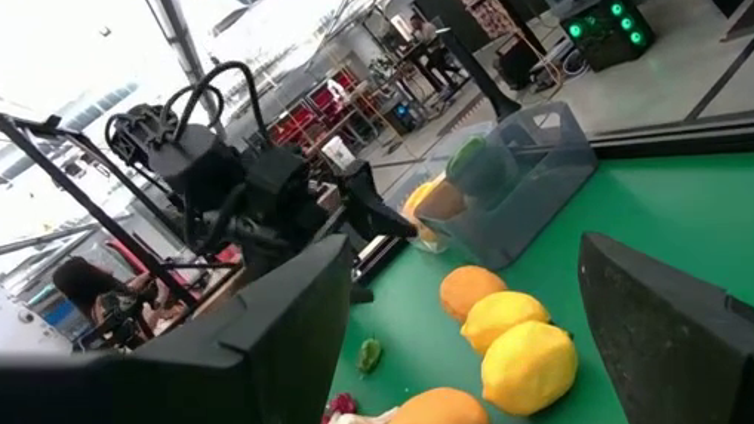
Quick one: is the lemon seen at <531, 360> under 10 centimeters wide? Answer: yep
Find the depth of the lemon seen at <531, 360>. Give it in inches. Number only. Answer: 12.3
